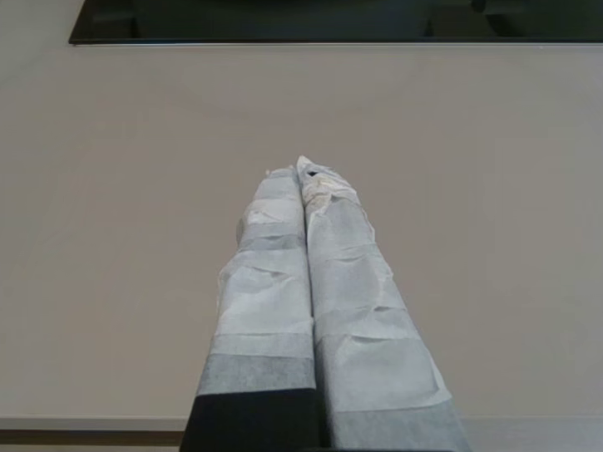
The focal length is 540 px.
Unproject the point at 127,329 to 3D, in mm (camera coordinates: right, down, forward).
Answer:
(-76, 45, 229)

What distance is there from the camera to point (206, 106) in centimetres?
31.6

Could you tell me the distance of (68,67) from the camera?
0.336 meters

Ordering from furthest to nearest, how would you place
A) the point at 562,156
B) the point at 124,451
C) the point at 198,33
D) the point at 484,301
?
the point at 198,33 → the point at 562,156 → the point at 484,301 → the point at 124,451

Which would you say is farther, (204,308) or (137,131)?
(137,131)

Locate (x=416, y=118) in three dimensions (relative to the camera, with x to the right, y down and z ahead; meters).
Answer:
(0.066, -0.063, 0.315)

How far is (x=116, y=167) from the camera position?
0.285m

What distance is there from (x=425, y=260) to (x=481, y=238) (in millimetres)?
32

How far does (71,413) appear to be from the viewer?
20.7cm

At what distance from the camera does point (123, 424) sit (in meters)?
0.205

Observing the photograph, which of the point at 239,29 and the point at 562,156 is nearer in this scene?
the point at 562,156

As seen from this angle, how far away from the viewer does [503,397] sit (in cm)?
22.0

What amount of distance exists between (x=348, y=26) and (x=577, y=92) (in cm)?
15.0

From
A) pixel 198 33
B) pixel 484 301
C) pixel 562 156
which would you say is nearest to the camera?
pixel 484 301

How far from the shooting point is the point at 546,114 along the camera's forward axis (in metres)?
0.321

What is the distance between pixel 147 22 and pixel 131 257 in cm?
19.9

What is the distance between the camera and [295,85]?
1.085ft

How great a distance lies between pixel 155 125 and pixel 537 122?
22.1 cm

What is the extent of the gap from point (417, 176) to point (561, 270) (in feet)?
0.267

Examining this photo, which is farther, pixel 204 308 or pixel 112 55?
pixel 112 55

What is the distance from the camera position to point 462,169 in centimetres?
29.3

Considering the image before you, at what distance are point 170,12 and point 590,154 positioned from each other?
0.939ft

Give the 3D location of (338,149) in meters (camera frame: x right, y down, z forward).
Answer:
(0.019, -0.042, 0.298)
